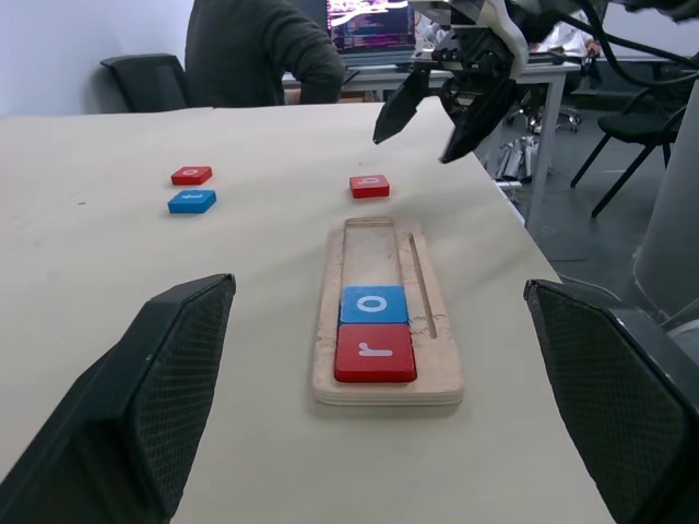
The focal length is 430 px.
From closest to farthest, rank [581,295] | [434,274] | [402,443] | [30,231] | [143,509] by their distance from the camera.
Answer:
[143,509], [581,295], [402,443], [434,274], [30,231]

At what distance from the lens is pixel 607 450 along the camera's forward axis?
0.071 meters

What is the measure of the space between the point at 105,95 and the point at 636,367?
1.399m

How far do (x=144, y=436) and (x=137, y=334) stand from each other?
1.6 centimetres

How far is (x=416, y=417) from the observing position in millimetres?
160

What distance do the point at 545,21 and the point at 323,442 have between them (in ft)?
0.928

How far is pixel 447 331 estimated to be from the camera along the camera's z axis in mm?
189

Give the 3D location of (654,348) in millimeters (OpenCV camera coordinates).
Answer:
(46, 13, 64)

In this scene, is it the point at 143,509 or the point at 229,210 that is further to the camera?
the point at 229,210

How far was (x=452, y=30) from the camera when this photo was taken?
11.19 inches

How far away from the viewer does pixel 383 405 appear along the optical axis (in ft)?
0.542

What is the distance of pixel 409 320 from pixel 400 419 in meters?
0.049

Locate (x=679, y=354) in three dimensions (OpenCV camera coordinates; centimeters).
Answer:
(5.0, 1.3, 6.4)

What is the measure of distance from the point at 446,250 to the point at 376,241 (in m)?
0.044

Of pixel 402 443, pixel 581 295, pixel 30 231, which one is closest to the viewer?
pixel 581 295

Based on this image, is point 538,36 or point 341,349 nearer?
point 341,349

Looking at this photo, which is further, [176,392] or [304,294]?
[304,294]

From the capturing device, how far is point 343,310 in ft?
0.650

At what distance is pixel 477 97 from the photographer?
285mm

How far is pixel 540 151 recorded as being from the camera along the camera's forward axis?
1.427 metres

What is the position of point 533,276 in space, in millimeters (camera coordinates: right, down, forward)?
(104, 6, 239)

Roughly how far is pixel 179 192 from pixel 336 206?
135mm

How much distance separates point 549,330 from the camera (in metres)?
0.093
